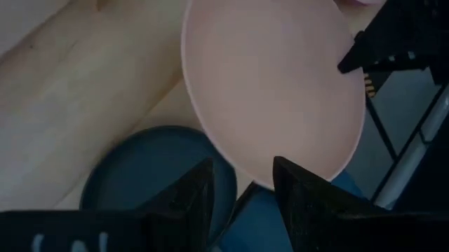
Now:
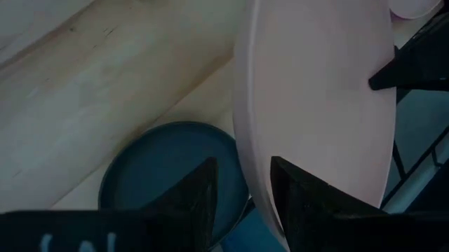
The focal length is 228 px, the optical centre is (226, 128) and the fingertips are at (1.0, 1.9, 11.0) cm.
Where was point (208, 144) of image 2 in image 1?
[190, 146]
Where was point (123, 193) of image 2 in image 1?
[107, 201]
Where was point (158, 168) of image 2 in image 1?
[142, 174]
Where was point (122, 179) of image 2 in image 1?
[105, 187]
